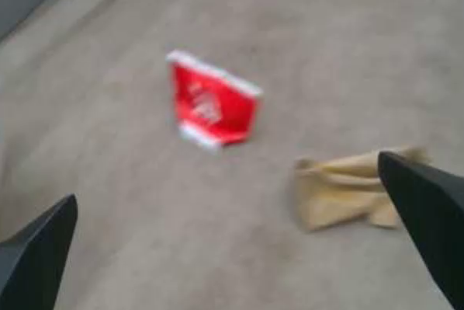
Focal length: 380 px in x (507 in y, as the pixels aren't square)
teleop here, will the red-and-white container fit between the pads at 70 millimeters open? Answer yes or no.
no
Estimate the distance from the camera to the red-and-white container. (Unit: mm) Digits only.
610
